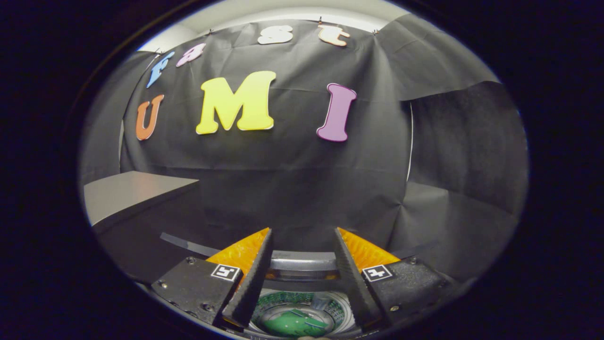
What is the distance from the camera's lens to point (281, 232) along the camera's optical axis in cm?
62.8

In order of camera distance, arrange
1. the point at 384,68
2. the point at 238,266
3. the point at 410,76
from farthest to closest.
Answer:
1. the point at 384,68
2. the point at 410,76
3. the point at 238,266

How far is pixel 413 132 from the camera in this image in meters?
0.528

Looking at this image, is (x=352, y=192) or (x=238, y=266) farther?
(x=352, y=192)

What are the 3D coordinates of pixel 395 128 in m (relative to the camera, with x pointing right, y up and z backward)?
(0.379, 0.210, -0.544)

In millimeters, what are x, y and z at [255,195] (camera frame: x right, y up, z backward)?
(-208, -112, -598)

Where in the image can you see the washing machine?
(302, 265)

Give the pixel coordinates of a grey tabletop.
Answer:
(131,193)

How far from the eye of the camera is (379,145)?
562 mm

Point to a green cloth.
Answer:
(288, 326)

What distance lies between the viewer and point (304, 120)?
0.555 metres

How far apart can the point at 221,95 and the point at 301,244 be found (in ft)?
2.814

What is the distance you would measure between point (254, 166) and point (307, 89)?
1.376ft

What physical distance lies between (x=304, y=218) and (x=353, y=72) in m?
0.793

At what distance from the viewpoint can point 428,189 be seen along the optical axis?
1.441 feet

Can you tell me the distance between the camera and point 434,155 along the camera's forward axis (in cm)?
42.0

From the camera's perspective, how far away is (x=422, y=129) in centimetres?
47.4

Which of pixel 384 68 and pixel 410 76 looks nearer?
pixel 410 76

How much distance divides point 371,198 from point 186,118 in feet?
3.176

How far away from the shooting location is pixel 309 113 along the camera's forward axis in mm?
550
